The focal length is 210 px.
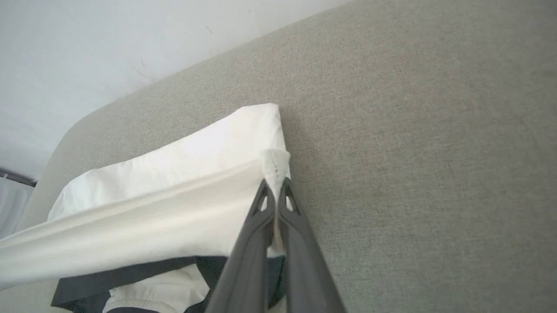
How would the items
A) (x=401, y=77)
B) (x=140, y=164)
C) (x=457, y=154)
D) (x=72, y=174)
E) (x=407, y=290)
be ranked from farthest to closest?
(x=72, y=174), (x=140, y=164), (x=401, y=77), (x=457, y=154), (x=407, y=290)

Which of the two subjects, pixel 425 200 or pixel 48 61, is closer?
pixel 425 200

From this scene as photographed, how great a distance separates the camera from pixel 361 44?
0.821 ft

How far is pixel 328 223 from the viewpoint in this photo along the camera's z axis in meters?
0.172

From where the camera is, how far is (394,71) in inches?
8.38

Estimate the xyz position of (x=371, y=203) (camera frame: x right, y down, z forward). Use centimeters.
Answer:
(7.5, 3.7, 16.5)

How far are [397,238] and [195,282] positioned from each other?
0.555 feet

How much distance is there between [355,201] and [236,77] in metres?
0.245

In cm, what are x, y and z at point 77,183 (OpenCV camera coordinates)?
(-27.3, 3.8, 28.7)

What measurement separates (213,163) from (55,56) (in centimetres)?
67.1

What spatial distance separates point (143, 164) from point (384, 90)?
0.958 feet

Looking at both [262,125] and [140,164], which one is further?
[140,164]

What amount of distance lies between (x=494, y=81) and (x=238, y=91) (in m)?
0.268

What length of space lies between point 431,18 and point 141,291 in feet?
1.363

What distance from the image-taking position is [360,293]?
14.6 cm

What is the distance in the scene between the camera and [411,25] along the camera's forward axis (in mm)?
237

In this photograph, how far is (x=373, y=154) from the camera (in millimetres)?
181

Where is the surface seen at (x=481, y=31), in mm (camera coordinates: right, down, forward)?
(205, -125, 200)

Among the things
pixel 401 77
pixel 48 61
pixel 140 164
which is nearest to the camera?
pixel 401 77

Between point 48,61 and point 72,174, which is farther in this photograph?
point 48,61

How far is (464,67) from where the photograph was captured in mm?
186

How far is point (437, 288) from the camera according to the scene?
13.0 centimetres

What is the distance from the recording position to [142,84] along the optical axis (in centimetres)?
62.5
